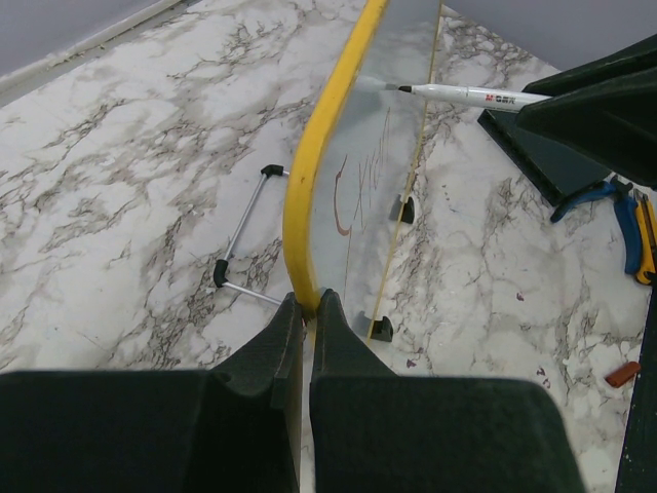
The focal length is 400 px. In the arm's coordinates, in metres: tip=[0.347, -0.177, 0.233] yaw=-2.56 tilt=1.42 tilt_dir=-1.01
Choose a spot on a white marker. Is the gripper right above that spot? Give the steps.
White marker: pixel (498, 100)
Going straight down, the gripper lands at: (280, 407)
Error right in the image ≈ 0.093 m
Error up in the image ≈ 0.115 m
Image right, in the arm's axes = (cos(yaw), sin(yaw)) = (cos(-2.56), sin(-2.56)) = (-0.836, -0.549)
Image up, in the arm's axes = (-sin(yaw), cos(yaw)) = (0.549, -0.836)
Move = error right × image right + error up × image up = 0.093 × (-0.836, -0.549) + 0.115 × (0.549, -0.836) = (-0.015, -0.147) m
Goal = tip + move = (0.347, -0.177) + (-0.015, -0.147) = (0.332, -0.324) m
Length of the move = √((-0.015)² + (-0.147)²) = 0.148 m
Lined up (within 0.02 m)? 0.148 ≥ 0.02, so no
